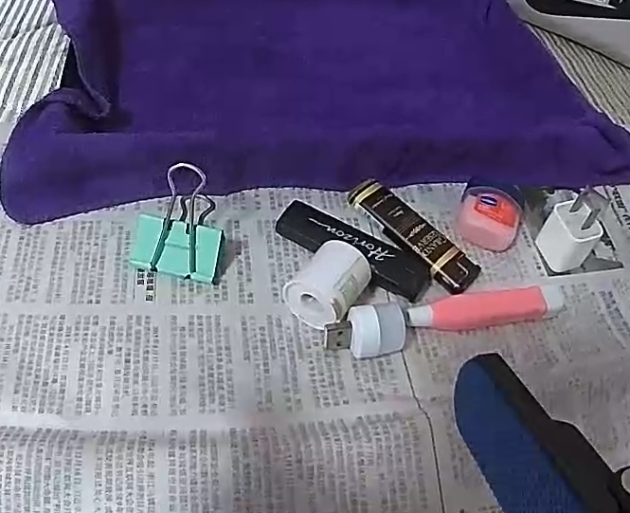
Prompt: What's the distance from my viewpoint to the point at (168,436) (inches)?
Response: 8.8 in

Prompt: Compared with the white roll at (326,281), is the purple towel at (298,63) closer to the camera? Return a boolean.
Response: false

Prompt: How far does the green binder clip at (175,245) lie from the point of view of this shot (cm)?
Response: 27.2 cm

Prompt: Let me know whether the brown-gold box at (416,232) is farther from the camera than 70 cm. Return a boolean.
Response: false

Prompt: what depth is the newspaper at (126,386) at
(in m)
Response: 0.235 m

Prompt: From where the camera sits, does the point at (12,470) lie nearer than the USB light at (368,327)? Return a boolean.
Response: true

